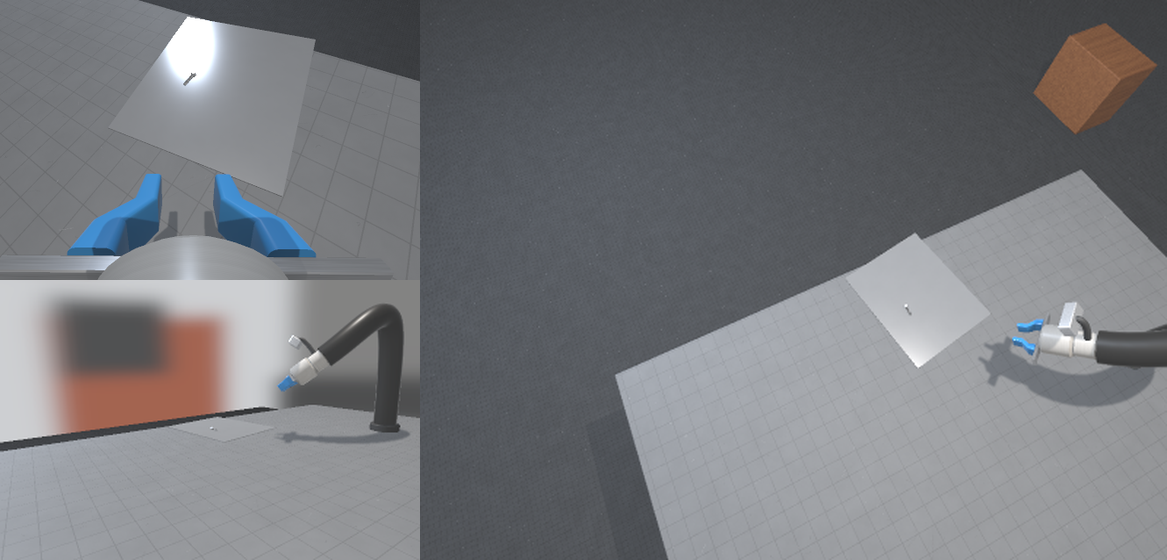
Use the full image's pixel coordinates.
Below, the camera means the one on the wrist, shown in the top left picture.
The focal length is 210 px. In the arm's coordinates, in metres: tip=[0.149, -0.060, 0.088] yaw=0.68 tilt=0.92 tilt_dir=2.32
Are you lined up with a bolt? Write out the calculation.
Bolt: at (190, 78)
Spot straight below the gripper: (196, 224)
Gap right in the image: about -0.005 m
Gap up in the image: about 0.233 m
Image right, in the arm's axes = (cos(yaw), sin(yaw)) = (cos(0.68), sin(0.68)) = (0.778, 0.629)
Image up, in the arm's axes = (-sin(yaw), cos(yaw)) = (-0.629, 0.778)
Move = gap right * image right + gap up * image up = -0.005 * (0.778, 0.629) + 0.233 * (-0.629, 0.778) = (-0.150, 0.178) m
Target = tip + move = (0.149, -0.060) + (-0.150, 0.178) = (-0.001, 0.118) m
Distance to move = sqrt((-0.150)^2 + 0.178^2) = 0.233 m
Lined up (within 0.02 m)? 0.233 >= 0.02, so no
